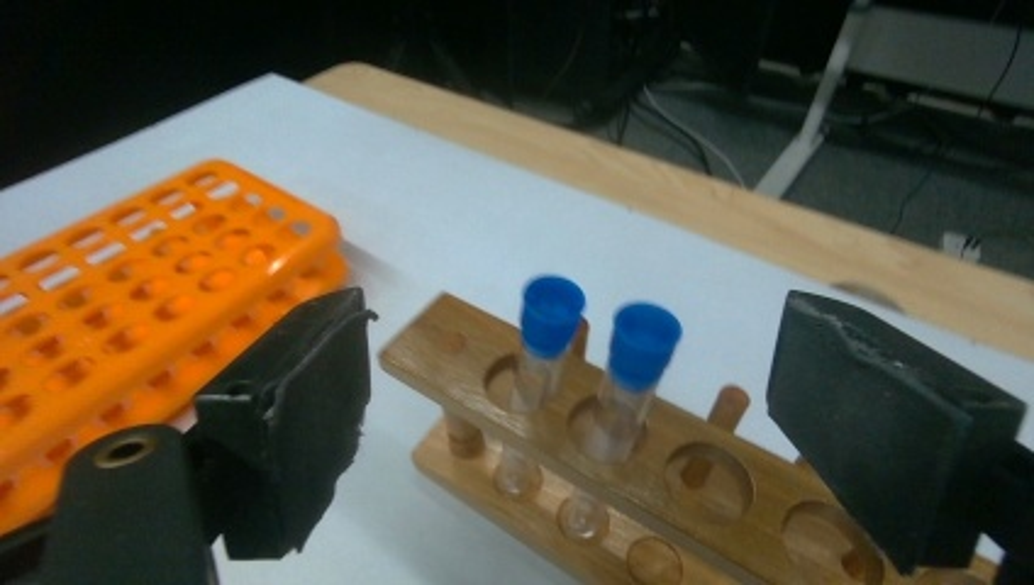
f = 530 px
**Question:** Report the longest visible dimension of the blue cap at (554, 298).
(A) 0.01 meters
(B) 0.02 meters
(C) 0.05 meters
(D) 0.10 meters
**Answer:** B

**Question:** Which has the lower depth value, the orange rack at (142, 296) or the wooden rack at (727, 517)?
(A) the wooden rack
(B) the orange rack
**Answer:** A

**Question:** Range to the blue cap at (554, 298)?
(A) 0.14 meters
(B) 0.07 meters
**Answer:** A

